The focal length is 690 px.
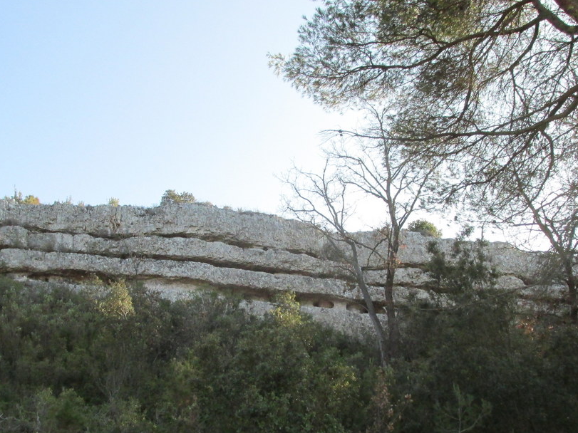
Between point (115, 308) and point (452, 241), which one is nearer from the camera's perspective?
point (115, 308)

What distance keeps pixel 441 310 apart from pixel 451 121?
4.96 m

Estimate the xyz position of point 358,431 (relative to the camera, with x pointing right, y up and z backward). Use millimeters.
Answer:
(1056, -3286, -10542)

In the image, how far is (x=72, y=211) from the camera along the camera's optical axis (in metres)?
18.3

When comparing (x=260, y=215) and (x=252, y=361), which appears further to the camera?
(x=260, y=215)

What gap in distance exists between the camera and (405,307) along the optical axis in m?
14.9

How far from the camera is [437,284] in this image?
14682mm

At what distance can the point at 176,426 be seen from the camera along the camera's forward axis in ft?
29.4

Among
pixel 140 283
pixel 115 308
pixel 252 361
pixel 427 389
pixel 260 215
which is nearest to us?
pixel 252 361

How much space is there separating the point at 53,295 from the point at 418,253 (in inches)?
394

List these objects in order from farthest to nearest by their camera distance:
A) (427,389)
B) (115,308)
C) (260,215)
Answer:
(260,215) > (115,308) > (427,389)

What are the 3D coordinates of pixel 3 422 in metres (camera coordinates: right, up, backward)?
(-4.09, -2.96, -9.82)

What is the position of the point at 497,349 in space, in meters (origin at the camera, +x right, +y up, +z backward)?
(3.48, -2.23, -11.57)

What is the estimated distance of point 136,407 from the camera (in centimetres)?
1054

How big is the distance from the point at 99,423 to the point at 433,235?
44.6 feet

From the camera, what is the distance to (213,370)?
28.7 ft

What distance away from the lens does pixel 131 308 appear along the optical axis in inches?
545

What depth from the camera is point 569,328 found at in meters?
11.4

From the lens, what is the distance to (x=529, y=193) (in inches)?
347

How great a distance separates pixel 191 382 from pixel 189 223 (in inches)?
394

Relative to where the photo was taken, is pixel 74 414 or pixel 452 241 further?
pixel 452 241

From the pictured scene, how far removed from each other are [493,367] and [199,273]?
8.69 meters

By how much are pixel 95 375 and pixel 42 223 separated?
6.93 m
